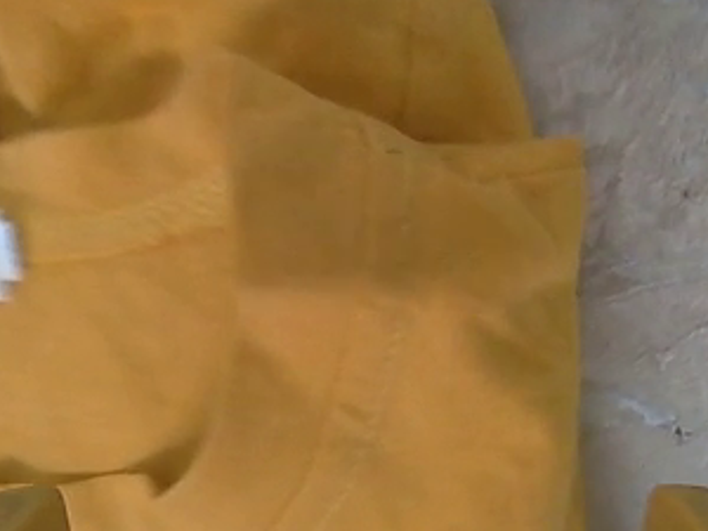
(1) The spot at [147, 348] or the spot at [369, 164], which one's closer?
Solution: The spot at [369, 164].
(2) Depth estimate for the spot at [256, 322], please. Report lengths in m.
Solution: 0.130m.
(3) I'd like the distance from the camera to the spot at [307, 267]. Report lengths in m.
Solution: 0.126m.
(4) Which one is closer up, the spot at [466, 182] or the spot at [152, 81]?
Solution: The spot at [466, 182].
(5) distance from camera to the spot at [676, 76], in m?
Solution: 0.145m.
